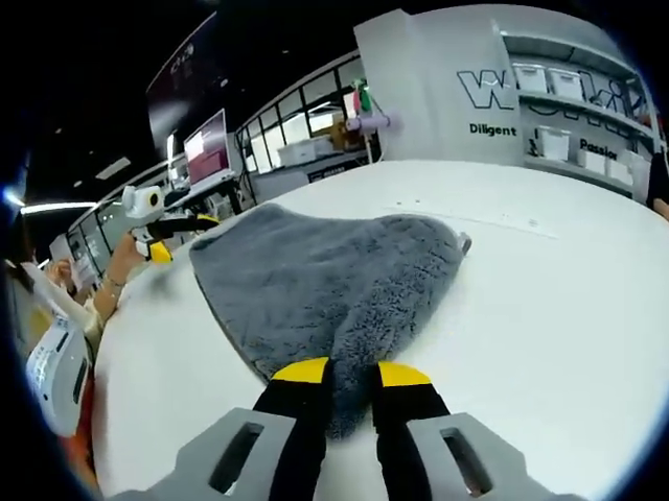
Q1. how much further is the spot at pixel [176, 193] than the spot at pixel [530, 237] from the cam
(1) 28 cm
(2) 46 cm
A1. (1) 28 cm

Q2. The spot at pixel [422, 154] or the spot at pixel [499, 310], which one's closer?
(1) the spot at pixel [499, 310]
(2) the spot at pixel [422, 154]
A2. (1) the spot at pixel [499, 310]

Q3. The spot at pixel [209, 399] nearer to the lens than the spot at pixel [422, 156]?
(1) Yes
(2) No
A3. (1) Yes

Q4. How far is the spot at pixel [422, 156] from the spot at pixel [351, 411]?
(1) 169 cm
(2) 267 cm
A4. (2) 267 cm

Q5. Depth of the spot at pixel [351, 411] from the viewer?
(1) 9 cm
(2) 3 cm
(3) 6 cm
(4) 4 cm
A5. (1) 9 cm

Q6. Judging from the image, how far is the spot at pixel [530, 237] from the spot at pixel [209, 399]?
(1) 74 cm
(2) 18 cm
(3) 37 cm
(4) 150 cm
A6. (3) 37 cm

